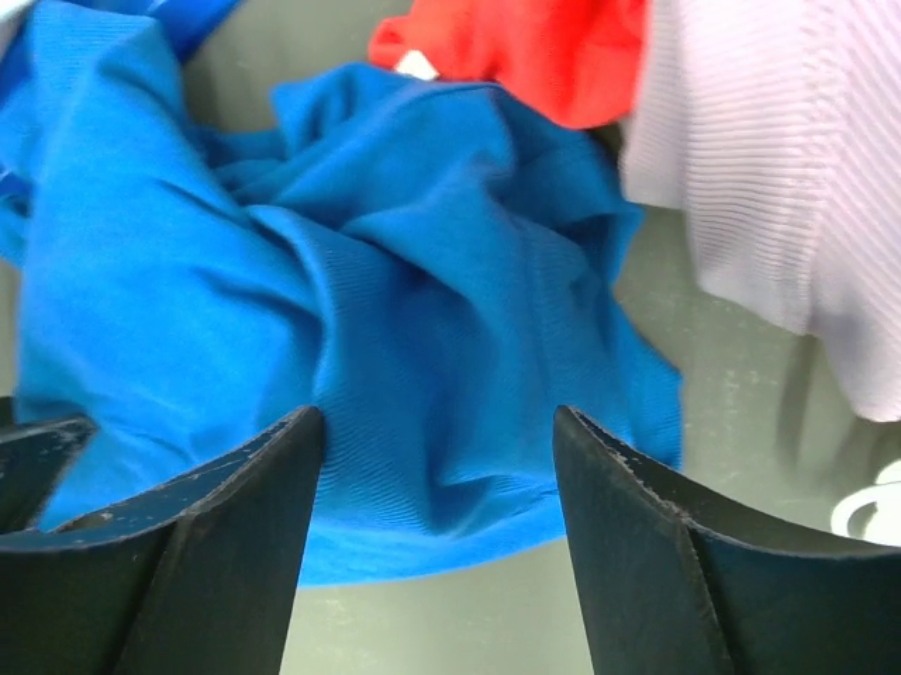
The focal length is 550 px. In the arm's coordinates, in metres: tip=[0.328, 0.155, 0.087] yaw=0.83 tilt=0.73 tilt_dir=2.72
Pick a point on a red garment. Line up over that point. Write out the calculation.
Red garment: pixel (565, 55)
Where the gripper would land: (455, 395)
Error right in the picture ≈ 0.028 m
Error up in the picture ≈ 0.100 m
Picture right, in the arm's axes = (cos(yaw), sin(yaw)) = (cos(0.83), sin(0.83)) = (0.675, 0.738)
Picture up, in the arm's axes = (-sin(yaw), cos(yaw)) = (-0.738, 0.675)
Move = error right × picture right + error up × picture up = 0.028 × (0.675, 0.738) + 0.100 × (-0.738, 0.675) = (-0.055, 0.088) m
Goal = tip + move = (0.328, 0.155) + (-0.055, 0.088) = (0.273, 0.243) m
Distance to move = √((-0.055)² + 0.088²) = 0.104 m
Lined up to begin with (within 0.02 m)? 0.104 ≥ 0.02, so no
